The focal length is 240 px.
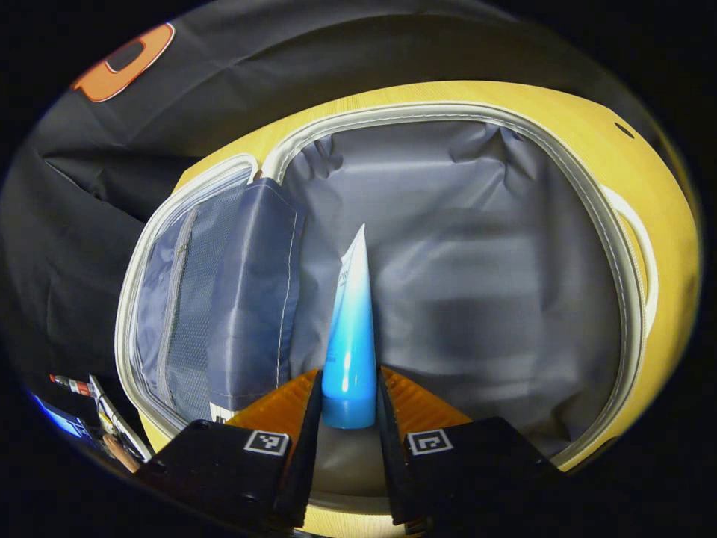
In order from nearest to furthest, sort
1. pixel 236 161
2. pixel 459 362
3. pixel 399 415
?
pixel 399 415 → pixel 459 362 → pixel 236 161

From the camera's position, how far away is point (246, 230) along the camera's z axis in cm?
13.0

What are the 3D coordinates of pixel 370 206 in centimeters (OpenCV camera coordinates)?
(0.9, -5.7, 18.3)

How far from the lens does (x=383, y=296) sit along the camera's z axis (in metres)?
0.155

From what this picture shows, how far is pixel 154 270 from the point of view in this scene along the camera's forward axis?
200mm

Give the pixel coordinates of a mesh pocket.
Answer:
[206,299]

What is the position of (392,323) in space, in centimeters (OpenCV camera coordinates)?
(2.2, 4.0, 14.7)

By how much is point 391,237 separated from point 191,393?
0.209m

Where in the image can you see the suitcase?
[624, 246]

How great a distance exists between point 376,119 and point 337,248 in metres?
0.120

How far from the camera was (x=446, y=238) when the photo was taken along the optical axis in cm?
15.9

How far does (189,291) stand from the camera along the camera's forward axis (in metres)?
0.169

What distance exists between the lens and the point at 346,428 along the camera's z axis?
97 mm

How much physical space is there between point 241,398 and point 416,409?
3.38 inches

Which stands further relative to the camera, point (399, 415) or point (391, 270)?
point (391, 270)

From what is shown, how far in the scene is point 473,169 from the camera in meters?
0.167

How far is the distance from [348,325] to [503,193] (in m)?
0.159

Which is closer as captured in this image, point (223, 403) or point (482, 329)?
point (223, 403)

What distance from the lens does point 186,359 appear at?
5.54 inches
